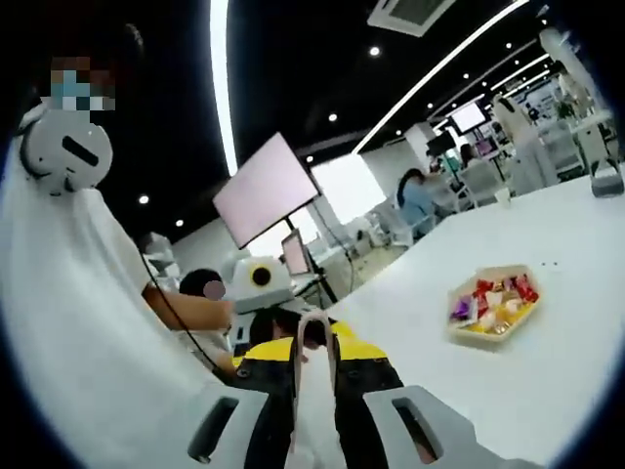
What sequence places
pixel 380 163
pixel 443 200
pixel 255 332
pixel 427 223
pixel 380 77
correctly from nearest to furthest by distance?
pixel 255 332 < pixel 427 223 < pixel 443 200 < pixel 380 77 < pixel 380 163

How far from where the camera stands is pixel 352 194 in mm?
5371

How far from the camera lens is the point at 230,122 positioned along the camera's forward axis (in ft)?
6.094

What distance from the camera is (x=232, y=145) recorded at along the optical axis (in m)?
2.277

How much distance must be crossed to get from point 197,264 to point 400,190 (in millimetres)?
4128

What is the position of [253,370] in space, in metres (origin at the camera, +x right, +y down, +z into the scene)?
(-0.027, 0.055, 0.074)

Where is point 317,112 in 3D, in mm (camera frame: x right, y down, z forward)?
(38, -2293, 3175)

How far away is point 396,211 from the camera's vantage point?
6.416 ft

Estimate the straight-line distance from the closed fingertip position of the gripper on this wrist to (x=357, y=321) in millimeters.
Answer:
476

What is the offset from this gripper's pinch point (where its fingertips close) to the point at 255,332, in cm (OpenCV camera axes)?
(-8.0, 4.9, 8.6)

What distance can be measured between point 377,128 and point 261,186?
172.14 inches

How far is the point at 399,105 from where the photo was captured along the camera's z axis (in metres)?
3.275

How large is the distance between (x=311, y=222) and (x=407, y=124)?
4.091 meters

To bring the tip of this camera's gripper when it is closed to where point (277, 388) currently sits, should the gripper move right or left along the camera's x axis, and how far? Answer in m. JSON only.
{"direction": "left", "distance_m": 0.026}

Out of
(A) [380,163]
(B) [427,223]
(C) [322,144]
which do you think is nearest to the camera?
(B) [427,223]

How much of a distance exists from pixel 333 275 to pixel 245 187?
1998mm

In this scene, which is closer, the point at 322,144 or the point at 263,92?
the point at 263,92

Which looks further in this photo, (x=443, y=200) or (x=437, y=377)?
(x=443, y=200)

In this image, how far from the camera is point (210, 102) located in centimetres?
179.7

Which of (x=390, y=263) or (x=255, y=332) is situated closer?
(x=255, y=332)

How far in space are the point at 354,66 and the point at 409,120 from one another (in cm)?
341.7

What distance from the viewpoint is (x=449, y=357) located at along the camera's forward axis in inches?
9.68

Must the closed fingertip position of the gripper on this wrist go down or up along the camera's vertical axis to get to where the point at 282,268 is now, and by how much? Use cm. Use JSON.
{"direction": "up", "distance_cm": 2.3}

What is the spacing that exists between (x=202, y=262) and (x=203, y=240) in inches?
18.66

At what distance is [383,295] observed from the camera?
629 mm

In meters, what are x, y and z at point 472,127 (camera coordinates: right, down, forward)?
(1.994, -1.457, 1.766)

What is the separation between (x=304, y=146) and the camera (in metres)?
4.175
